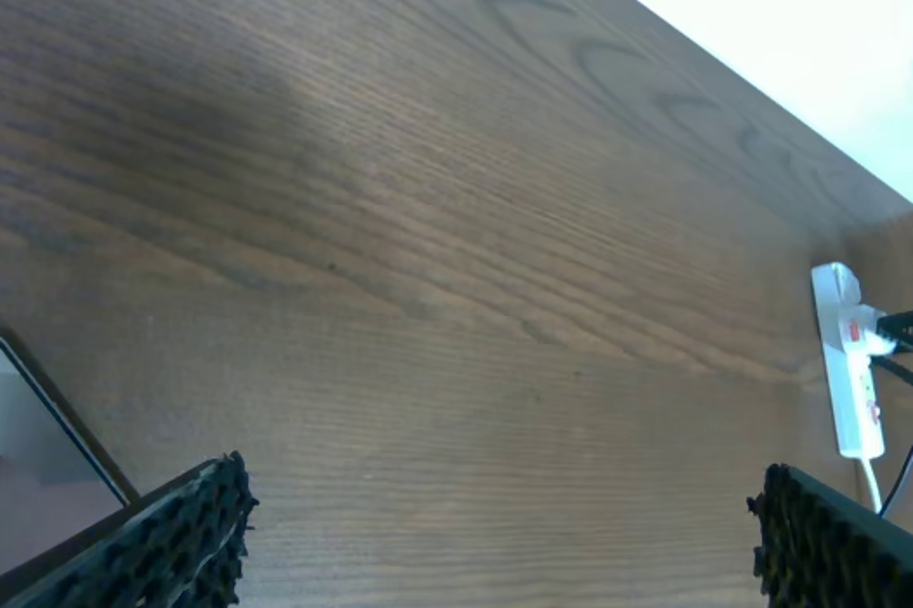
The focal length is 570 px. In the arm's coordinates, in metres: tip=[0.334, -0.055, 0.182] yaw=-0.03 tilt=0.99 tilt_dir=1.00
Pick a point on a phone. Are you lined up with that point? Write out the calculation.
Phone: at (44, 485)
Where the gripper would land if it went straight down: (234, 493)
Error right in the picture ≈ -0.064 m
Error up in the picture ≈ 0.002 m
Picture right, in the arm's axes = (cos(yaw), sin(yaw)) = (cos(-0.03), sin(-0.03)) = (1.000, -0.030)
Picture up, in the arm's axes = (-sin(yaw), cos(yaw)) = (0.030, 1.000)
Move = error right * picture right + error up * picture up = -0.064 * (1.000, -0.030) + 0.002 * (0.030, 1.000) = (-0.064, 0.004) m
Target = tip + move = (0.334, -0.055) + (-0.064, 0.004) = (0.270, -0.051) m
Distance to move = sqrt((-0.064)^2 + 0.004^2) = 0.064 m
Lined up (within 0.02 m)? 0.064 >= 0.02, so no
